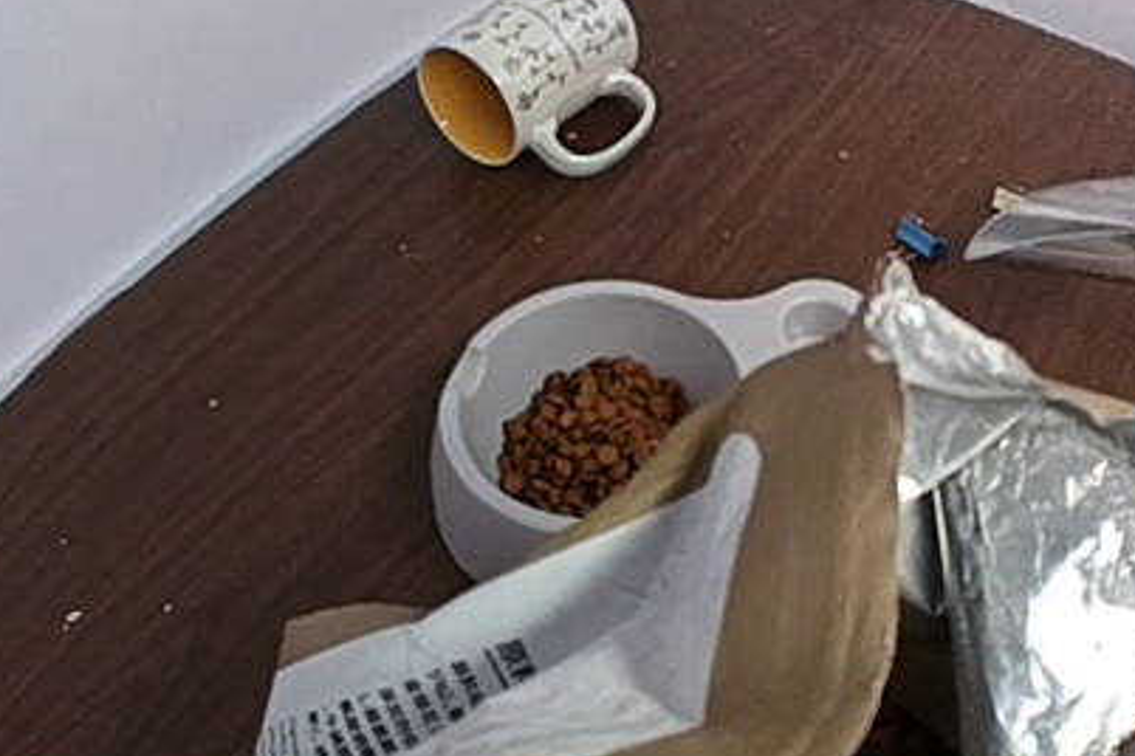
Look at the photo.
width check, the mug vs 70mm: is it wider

yep

